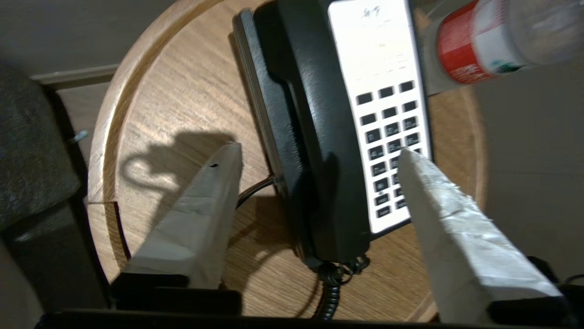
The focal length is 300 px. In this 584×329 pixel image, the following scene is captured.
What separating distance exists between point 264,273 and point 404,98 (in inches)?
8.05

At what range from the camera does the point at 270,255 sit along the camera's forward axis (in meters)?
0.282

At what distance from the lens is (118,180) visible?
235 millimetres

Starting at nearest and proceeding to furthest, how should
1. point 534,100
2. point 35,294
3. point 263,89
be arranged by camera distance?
point 263,89 → point 35,294 → point 534,100

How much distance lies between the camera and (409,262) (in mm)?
341

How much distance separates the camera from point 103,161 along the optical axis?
0.227 m

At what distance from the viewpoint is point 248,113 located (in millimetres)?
266

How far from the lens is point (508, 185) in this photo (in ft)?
2.881

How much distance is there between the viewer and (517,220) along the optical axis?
872mm

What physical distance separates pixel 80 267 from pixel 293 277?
53.1cm

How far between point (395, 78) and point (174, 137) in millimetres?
194

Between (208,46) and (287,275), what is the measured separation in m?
0.222

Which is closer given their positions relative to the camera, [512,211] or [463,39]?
[463,39]

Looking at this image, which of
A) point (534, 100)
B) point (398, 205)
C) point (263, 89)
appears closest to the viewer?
point (263, 89)

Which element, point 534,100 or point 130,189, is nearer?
point 130,189

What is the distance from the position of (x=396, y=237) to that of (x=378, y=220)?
0.079 meters

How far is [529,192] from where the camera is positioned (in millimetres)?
828

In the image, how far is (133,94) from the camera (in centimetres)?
23.6

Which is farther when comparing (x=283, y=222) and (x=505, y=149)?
(x=505, y=149)

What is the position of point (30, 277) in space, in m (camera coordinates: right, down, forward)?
(-0.408, 0.169, 0.457)

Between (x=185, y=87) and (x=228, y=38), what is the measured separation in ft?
0.186

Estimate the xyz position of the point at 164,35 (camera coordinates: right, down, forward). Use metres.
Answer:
(-0.105, -0.108, 0.241)

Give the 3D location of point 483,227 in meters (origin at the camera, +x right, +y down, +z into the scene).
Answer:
(0.063, 0.020, 0.098)
